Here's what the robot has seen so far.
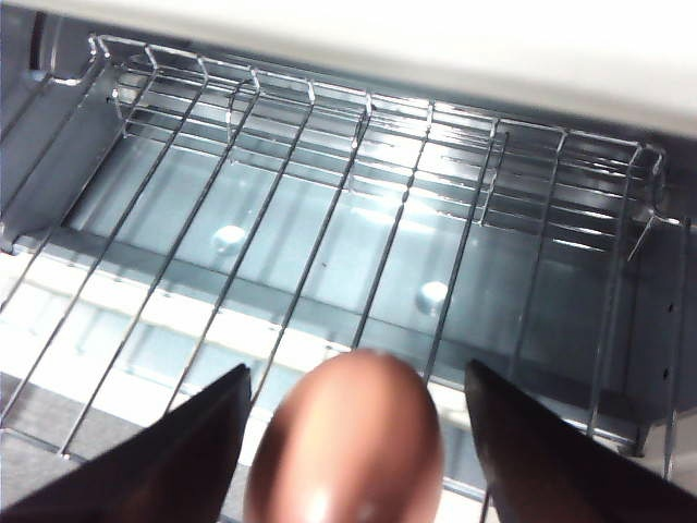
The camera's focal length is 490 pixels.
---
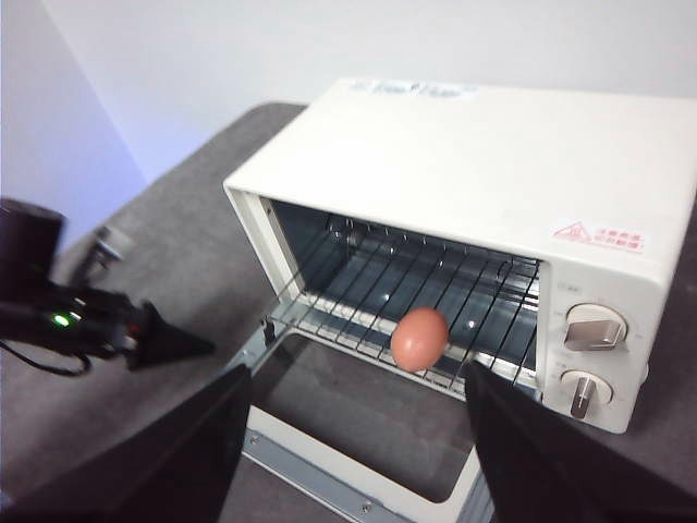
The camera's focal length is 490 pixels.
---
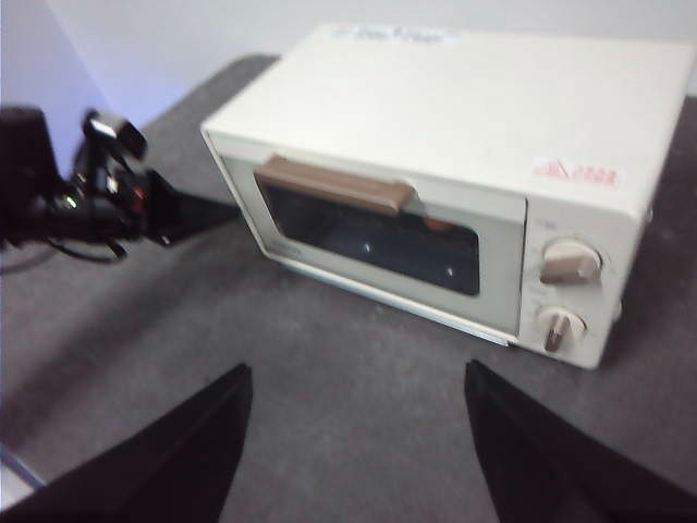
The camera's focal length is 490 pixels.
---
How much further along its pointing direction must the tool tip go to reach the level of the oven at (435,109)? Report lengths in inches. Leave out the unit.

11.7

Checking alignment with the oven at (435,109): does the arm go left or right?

right

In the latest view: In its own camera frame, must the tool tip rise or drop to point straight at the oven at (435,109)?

up

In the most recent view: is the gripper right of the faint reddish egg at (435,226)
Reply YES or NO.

NO.

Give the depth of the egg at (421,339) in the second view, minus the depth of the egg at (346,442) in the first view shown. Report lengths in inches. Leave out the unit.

12.7

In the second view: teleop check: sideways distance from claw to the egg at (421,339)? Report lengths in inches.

right: 2.1

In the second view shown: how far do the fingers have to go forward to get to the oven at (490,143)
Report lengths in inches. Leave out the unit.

12.1

